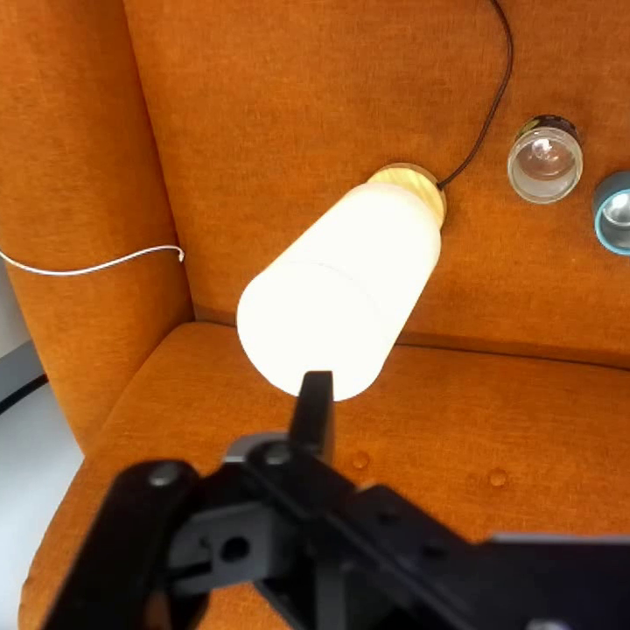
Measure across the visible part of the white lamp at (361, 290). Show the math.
Actual size ~ 13.7 cm
Opposite edges: (306, 231), (399, 331)
Size in pixels = sqrt((399 - 306)**2 + (331 - 231)**2) = 137 px
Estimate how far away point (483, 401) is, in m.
0.941
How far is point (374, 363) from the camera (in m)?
0.596
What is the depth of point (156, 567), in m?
0.086
